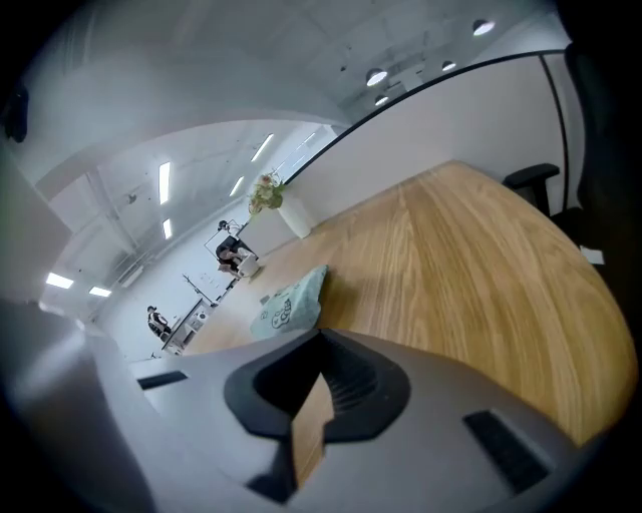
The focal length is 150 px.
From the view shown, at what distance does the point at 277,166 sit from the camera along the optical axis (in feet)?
15.834

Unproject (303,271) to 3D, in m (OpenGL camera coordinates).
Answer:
(-0.047, -0.046, -0.405)

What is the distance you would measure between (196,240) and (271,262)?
5224 millimetres

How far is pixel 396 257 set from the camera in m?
0.224

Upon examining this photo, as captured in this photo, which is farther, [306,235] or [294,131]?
[294,131]

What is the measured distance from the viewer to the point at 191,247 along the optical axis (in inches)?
158.03

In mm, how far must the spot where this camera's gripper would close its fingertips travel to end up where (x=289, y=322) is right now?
113

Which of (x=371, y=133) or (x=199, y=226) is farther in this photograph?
(x=199, y=226)

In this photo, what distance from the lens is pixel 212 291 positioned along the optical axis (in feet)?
13.964

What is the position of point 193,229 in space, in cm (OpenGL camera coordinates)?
(-426.9, 81.4, -412.7)

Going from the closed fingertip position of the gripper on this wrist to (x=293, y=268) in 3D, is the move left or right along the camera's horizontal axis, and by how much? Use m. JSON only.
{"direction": "left", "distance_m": 0.080}

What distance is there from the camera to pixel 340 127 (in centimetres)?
408.8

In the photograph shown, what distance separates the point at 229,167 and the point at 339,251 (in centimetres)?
537.1

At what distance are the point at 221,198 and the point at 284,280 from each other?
20.243 feet

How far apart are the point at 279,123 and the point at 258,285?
5043 mm

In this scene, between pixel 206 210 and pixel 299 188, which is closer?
pixel 299 188

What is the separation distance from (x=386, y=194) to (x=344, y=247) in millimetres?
260

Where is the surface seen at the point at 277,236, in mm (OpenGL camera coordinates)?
(-256, 102, -865)

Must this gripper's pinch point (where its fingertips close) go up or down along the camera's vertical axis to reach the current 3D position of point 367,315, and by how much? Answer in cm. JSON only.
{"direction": "down", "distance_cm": 2.4}

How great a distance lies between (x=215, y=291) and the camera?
4323mm

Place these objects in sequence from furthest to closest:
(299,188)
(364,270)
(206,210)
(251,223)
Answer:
(206,210) → (251,223) → (299,188) → (364,270)

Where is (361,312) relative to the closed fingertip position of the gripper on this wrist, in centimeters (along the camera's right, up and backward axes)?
(6.1, -2.4, -8.2)

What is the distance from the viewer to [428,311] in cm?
13.1

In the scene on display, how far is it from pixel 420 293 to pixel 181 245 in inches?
229.40

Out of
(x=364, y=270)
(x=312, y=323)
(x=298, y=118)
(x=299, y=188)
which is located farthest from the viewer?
(x=298, y=118)

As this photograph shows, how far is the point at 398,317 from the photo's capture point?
15.0 cm

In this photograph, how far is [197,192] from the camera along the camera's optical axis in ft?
11.937
